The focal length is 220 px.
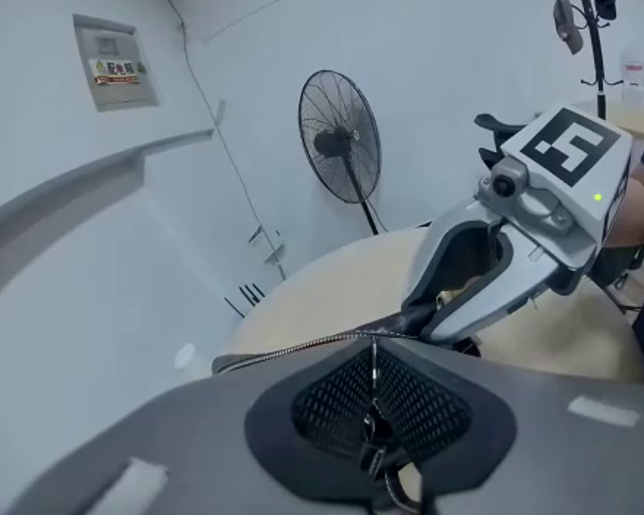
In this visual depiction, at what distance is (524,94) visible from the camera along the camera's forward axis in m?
0.95

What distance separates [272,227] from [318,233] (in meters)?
0.34

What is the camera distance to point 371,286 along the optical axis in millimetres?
577

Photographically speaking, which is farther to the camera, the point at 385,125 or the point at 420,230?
the point at 385,125

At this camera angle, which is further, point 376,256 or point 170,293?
point 170,293

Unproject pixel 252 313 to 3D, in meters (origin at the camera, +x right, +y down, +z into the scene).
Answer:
(-0.238, 0.192, 0.757)

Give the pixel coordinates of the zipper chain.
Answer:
(294, 348)

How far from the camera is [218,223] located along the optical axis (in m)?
1.31

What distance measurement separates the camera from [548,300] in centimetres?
28.5

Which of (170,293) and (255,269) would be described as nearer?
(170,293)

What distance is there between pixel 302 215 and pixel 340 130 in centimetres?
69.7

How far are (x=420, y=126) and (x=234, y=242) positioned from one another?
145.3 centimetres

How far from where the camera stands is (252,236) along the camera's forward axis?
60.46 inches

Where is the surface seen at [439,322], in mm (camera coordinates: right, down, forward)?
(72, 43, 124)

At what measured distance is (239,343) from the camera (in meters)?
0.66

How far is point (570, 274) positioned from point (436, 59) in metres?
1.69

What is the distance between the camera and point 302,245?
175.6cm

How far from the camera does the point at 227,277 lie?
1305 millimetres
